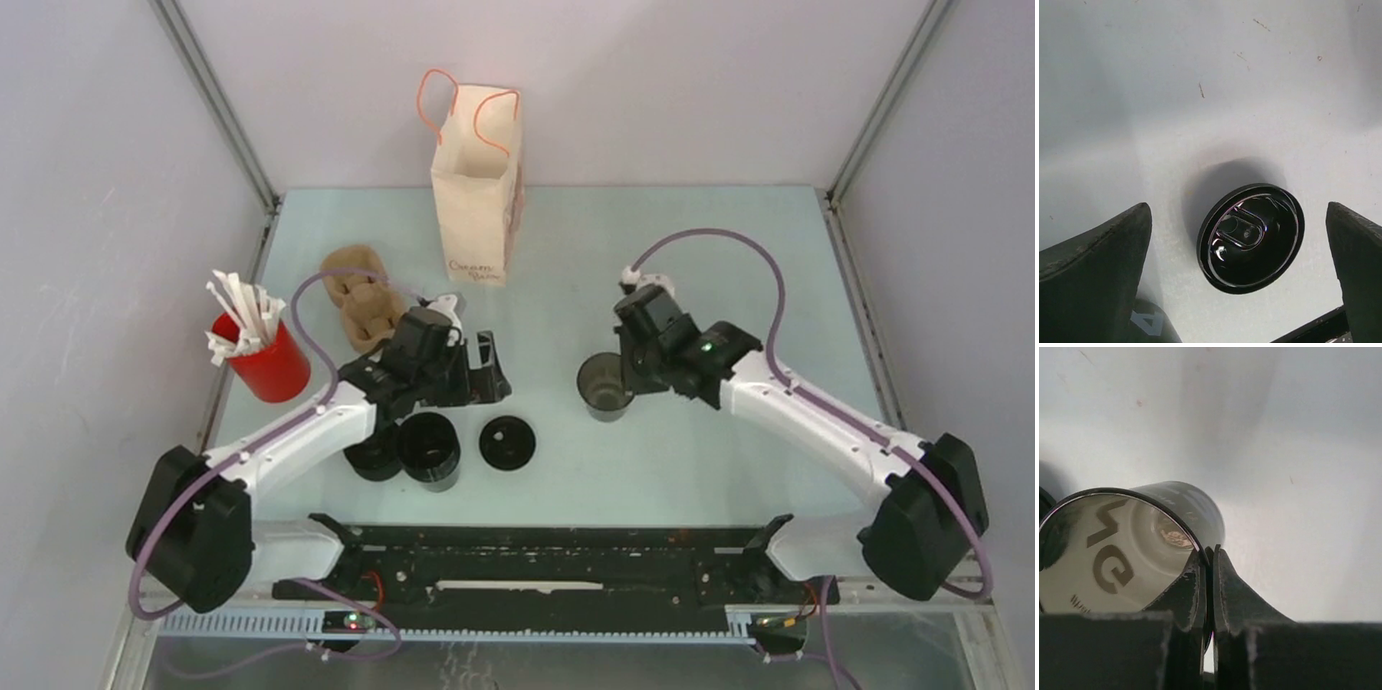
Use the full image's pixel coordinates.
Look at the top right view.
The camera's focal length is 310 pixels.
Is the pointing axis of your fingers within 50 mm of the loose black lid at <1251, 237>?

no

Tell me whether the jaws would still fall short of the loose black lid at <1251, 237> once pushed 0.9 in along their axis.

yes

